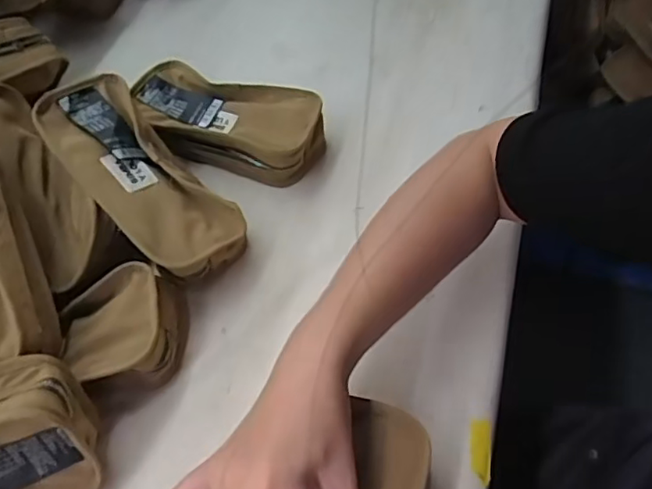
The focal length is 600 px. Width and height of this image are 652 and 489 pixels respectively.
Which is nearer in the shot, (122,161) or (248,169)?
(122,161)

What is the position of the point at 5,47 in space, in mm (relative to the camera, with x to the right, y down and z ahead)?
(-292, -181, 562)

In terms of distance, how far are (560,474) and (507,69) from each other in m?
0.426

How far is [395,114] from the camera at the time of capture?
24.96 inches

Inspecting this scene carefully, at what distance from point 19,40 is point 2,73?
4.9 centimetres

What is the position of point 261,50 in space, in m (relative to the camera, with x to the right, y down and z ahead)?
(-0.089, -0.271, 0.838)

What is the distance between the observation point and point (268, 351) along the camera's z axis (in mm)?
447

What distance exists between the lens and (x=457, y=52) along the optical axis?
66.1 cm

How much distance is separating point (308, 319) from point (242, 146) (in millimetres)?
222

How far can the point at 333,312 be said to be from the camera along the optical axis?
1.182ft

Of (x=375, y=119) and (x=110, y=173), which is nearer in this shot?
(x=110, y=173)

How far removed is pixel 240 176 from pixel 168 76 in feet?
0.433

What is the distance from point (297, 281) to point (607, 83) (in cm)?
85.5

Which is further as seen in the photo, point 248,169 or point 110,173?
point 248,169

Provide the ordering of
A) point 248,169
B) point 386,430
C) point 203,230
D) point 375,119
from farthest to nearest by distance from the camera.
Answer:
1. point 375,119
2. point 248,169
3. point 203,230
4. point 386,430

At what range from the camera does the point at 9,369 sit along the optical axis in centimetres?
37.4

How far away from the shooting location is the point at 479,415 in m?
0.414

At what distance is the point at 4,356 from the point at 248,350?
159 millimetres

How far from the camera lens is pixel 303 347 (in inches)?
13.93

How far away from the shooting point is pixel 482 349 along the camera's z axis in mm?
437

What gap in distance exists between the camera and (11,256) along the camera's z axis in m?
0.413

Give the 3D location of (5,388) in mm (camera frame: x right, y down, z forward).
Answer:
(-193, 87, 371)

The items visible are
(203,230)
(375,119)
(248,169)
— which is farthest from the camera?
(375,119)
